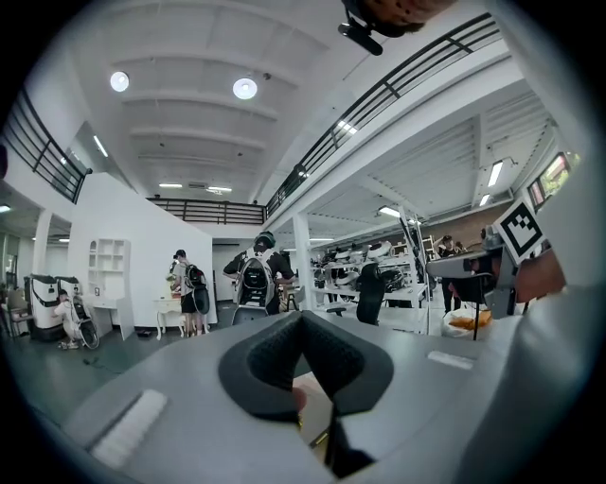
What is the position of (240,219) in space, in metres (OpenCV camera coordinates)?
(-2.216, -0.762, 4.881)

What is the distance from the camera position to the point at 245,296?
1.30 meters

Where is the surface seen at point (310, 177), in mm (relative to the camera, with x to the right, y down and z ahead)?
(138, -1169, 2483)

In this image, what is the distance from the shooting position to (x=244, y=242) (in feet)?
18.17

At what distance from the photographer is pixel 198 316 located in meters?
2.12

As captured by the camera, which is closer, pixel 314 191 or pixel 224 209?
pixel 314 191

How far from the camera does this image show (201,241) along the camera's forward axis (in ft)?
9.15

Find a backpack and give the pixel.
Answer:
(257, 283)

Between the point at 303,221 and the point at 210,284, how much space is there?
2.46 m

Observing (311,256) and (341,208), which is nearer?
(311,256)

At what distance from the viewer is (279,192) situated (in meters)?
4.40

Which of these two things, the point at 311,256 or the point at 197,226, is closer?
the point at 311,256

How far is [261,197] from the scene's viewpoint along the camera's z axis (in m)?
7.25

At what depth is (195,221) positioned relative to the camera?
3.98 metres

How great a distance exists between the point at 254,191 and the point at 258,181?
789 millimetres

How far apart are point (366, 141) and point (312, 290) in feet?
8.90

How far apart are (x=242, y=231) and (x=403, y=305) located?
4.86 meters

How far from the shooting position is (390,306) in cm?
205.9
